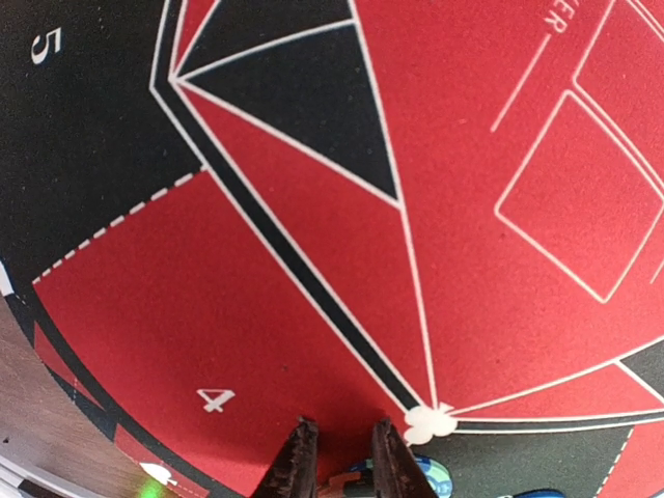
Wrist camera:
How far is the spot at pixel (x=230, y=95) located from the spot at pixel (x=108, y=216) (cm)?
4.4 centimetres
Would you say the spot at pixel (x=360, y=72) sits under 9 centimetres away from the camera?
yep
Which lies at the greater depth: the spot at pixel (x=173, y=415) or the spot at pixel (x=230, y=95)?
the spot at pixel (x=173, y=415)
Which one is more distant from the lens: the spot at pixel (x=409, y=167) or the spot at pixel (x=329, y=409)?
the spot at pixel (x=329, y=409)
